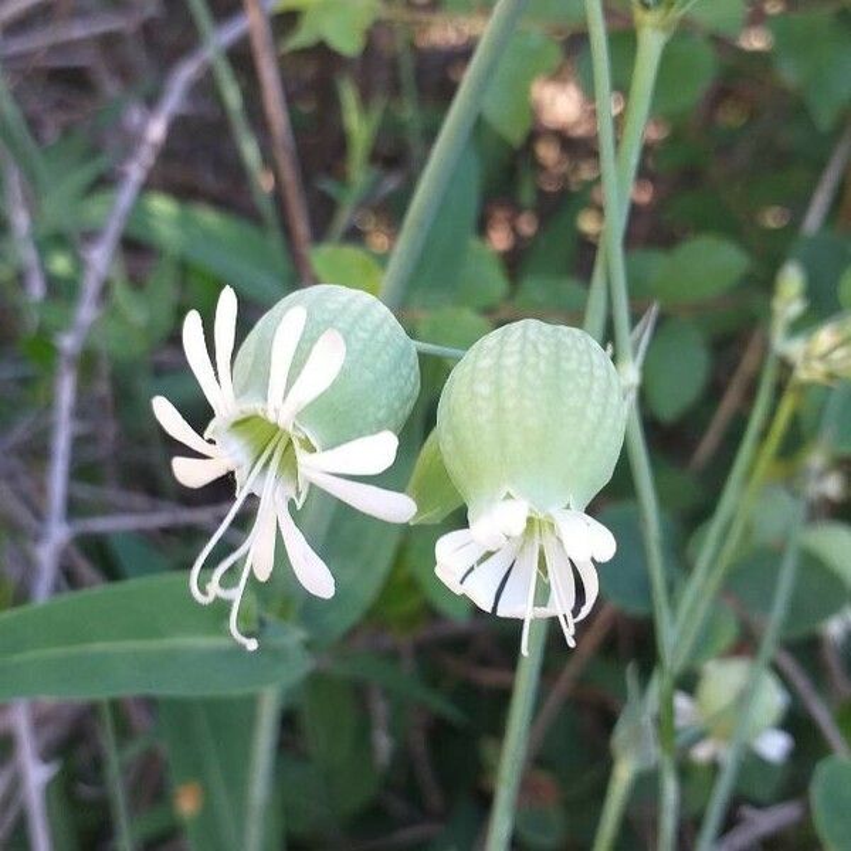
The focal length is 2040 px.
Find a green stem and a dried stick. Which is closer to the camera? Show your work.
Green stem: pixel (728, 504), depth ≈ 20.2 cm
Dried stick: pixel (149, 519), depth ≈ 23.6 cm
Comparison: 20.2 < 23.6
Closer: green stem
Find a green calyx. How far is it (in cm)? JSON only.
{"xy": [532, 417], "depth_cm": 15.6}
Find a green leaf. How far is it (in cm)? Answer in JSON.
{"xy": [204, 243], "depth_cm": 25.4}
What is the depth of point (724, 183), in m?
0.282
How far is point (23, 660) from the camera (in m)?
0.191
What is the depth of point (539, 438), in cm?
15.6
